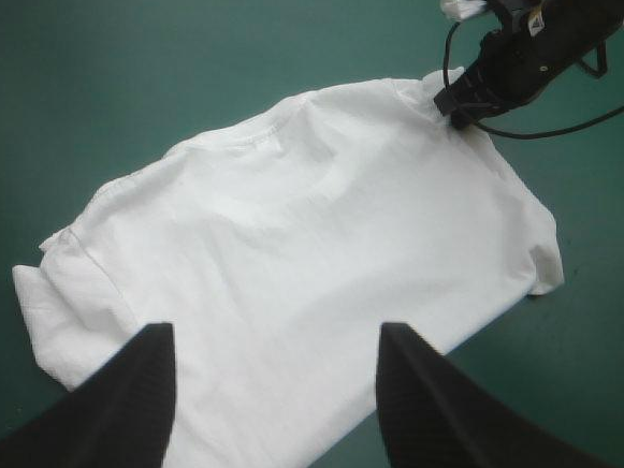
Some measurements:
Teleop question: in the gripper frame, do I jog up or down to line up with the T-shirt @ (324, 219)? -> down
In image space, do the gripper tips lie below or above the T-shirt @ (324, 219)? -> below
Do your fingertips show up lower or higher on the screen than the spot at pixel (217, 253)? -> lower
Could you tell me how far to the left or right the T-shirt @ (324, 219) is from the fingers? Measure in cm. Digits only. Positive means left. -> -4.7
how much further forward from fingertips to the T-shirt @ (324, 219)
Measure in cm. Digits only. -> 36.5
